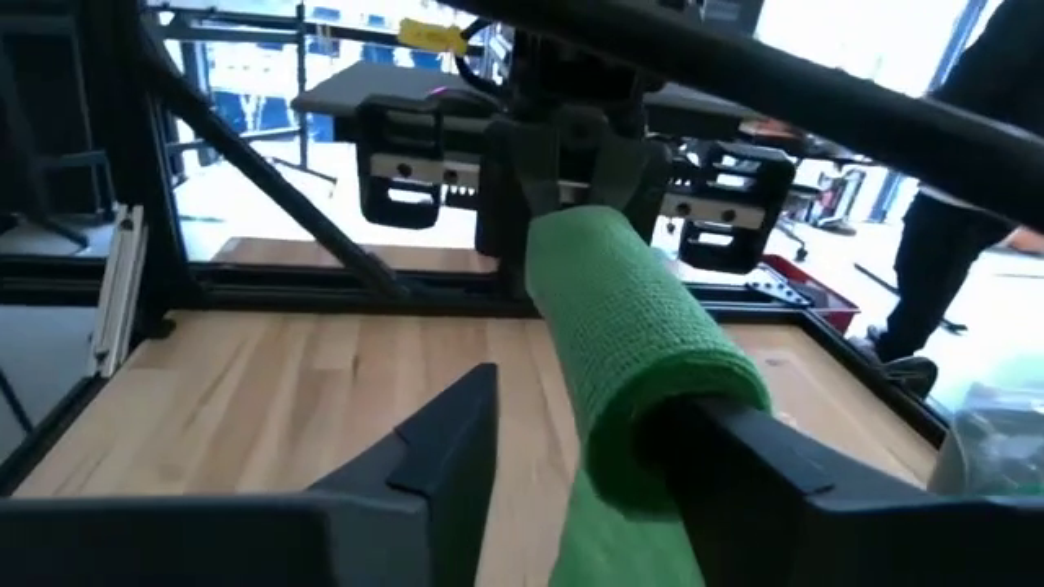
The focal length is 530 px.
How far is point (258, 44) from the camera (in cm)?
271.6
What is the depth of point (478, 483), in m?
0.08
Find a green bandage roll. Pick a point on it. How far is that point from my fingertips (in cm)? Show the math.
Where the fingertips would meet: pixel (583, 385), depth ≈ 10.9 cm
Green bandage roll: pixel (646, 351), depth ≈ 8.8 cm
Ahead = object depth - fingertip depth = 8.8 - 10.9 = -2.1 cm
Right of the fingertips ≈ 0.8 cm
Down from the fingertips ≈ -0.9 cm
Distance = √(ahead² + right² + down²) = √((-2.1)² + 0.8² + (-0.9)²) = 2.4 cm
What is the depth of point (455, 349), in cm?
52.3
